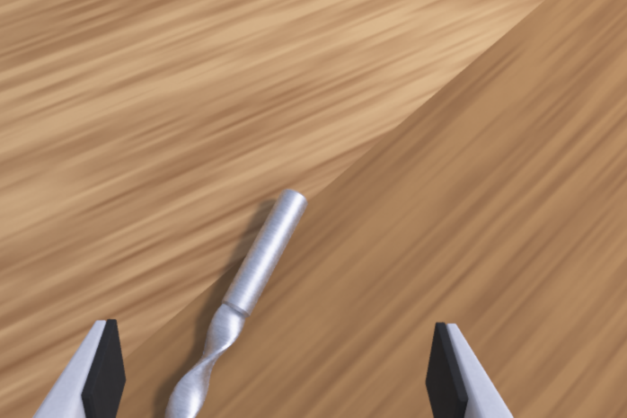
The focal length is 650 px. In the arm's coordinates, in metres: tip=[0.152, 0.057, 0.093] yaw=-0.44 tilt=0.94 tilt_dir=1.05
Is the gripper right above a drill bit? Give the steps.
Drill bit: pixel (238, 302)
Going straight down, the gripper lands at: (251, 389)
Offset right in the picture ~ -0.005 m
Offset up in the picture ~ 0.025 m
Picture right, in the arm's axes = (cos(yaw), sin(yaw)) = (cos(-0.44), sin(-0.44)) = (0.905, -0.426)
Picture up, in the arm's axes = (-sin(yaw), cos(yaw)) = (0.426, 0.905)
Move = offset right * picture right + offset up * picture up = -0.005 * (0.905, -0.426) + 0.025 * (0.426, 0.905) = (0.006, 0.025) m
Target = tip + move = (0.152, 0.057) + (0.006, 0.025) = (0.158, 0.082) m
Length of the move = sqrt(0.006**2 + 0.025**2) = 0.026 m
Lined up (within 0.02 m)? 0.026 >= 0.02, so no
